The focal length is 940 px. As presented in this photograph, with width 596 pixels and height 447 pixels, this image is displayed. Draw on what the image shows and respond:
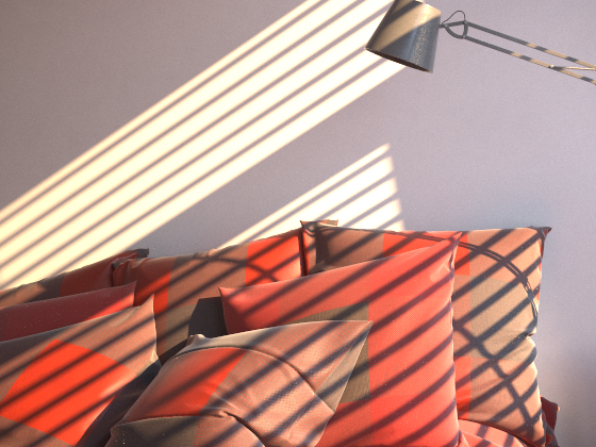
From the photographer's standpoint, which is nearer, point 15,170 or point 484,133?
point 484,133

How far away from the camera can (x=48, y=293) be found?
319cm

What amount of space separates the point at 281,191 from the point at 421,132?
1.70ft

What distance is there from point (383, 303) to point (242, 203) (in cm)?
92

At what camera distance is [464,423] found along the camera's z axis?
2.51 meters

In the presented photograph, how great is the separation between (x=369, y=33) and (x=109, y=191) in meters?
1.08

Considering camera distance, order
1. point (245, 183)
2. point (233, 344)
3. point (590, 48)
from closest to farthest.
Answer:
1. point (233, 344)
2. point (590, 48)
3. point (245, 183)

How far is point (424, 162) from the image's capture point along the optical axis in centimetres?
304

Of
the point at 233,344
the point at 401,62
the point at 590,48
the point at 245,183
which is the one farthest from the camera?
the point at 245,183

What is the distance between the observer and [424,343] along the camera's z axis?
7.88 ft

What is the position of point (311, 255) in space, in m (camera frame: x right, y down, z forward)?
(0.04, 0.10, 2.93)

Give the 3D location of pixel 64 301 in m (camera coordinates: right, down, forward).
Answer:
(-0.72, 0.24, 2.99)

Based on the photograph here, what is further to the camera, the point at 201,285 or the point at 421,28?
the point at 201,285

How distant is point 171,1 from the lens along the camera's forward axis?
10.5 ft

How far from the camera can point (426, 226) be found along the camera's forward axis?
3.07 meters

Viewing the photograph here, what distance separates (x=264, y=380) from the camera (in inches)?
89.8

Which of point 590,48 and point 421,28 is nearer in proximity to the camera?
point 421,28

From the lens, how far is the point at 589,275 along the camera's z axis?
293cm

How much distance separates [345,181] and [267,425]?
3.68 ft

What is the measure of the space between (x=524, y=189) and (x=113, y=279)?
54.0 inches

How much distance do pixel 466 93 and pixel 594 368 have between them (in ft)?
3.21

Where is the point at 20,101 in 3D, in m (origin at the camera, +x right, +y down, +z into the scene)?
(-0.97, -0.43, 3.43)

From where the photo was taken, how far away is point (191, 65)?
3228 mm
